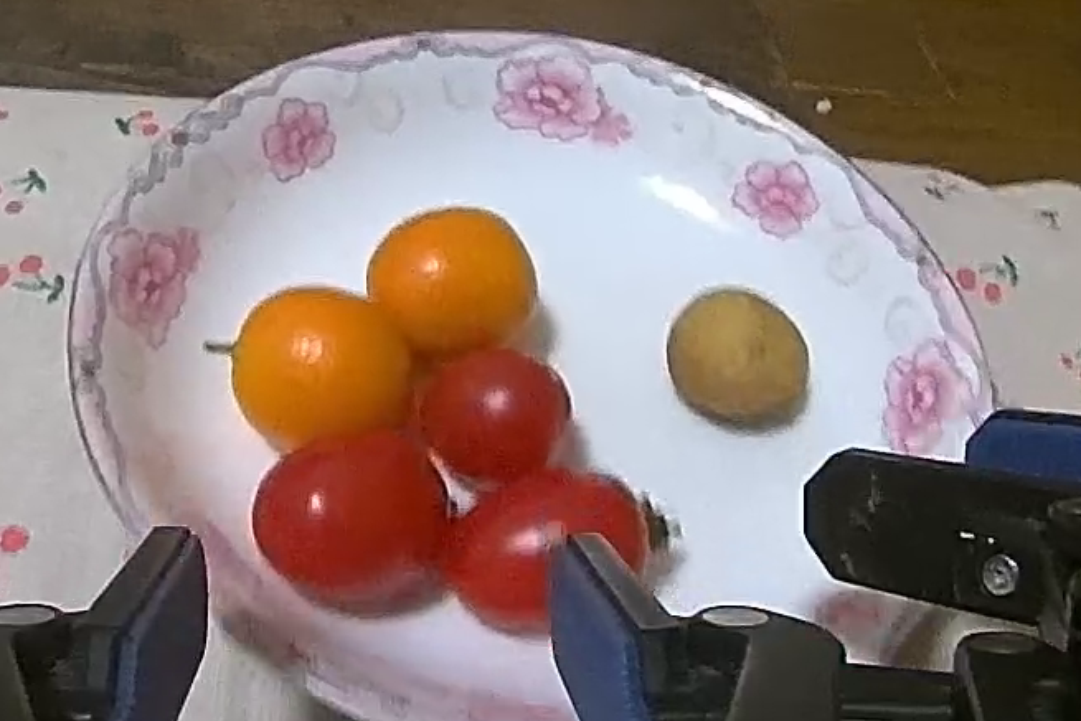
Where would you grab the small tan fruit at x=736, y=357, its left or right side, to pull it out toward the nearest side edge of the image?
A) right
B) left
A
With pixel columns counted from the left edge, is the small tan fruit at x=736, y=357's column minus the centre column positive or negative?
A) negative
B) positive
B
